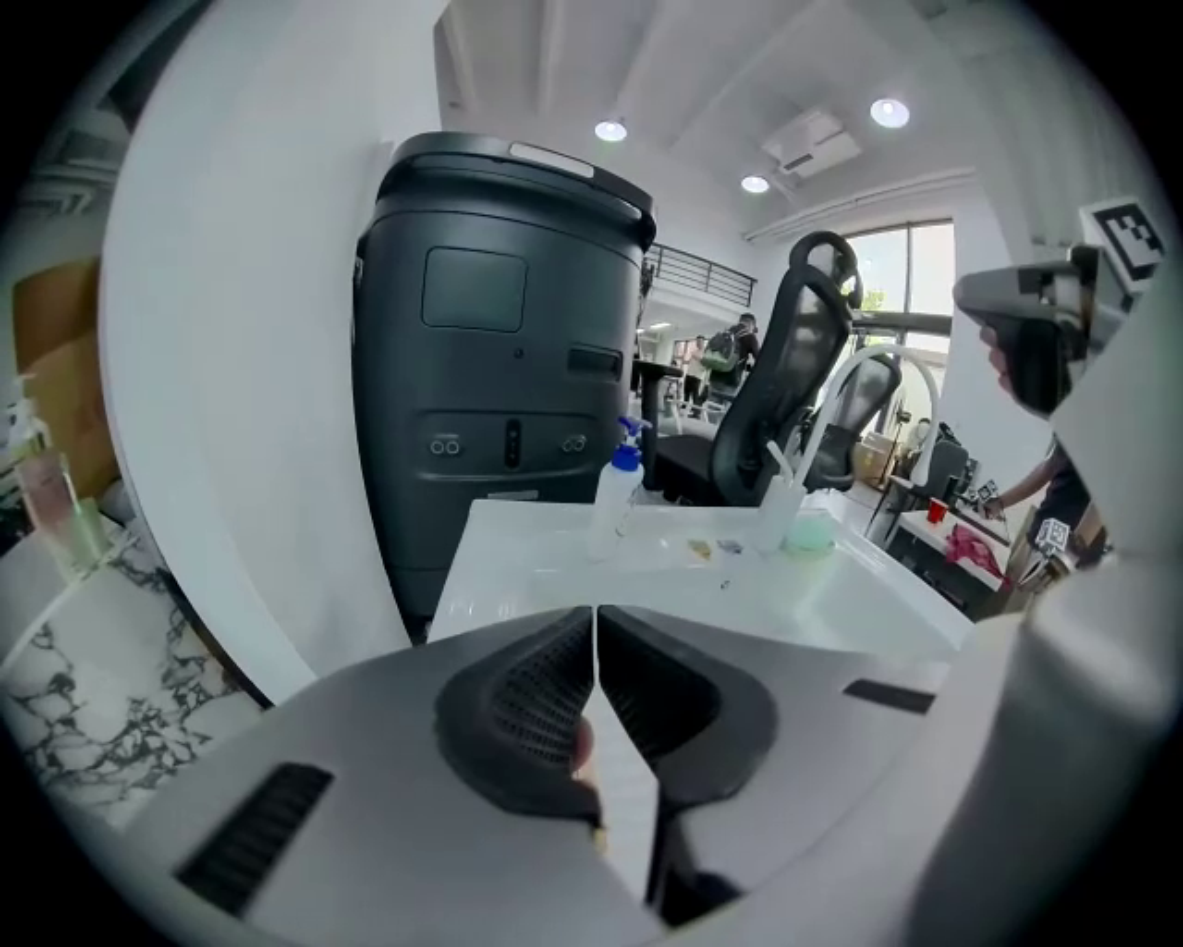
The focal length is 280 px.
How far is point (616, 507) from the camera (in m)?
0.31
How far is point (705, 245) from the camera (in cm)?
450.8
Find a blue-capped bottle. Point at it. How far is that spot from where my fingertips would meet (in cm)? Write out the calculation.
Where the fingertips would meet: at (610, 600), depth ≈ 11.0 cm
Blue-capped bottle: at (621, 474), depth ≈ 29.7 cm
Forward = object depth − fingertip depth = 29.7 − 11.0 = 18.7 cm
Right of the fingertips ≈ 2.4 cm
Down from the fingertips ≈ -5.2 cm
Straight-line distance = √(forward² + right² + down²) = √(18.7² + 2.4² + (-5.2)²) = 19.6 cm
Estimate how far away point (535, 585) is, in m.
0.28
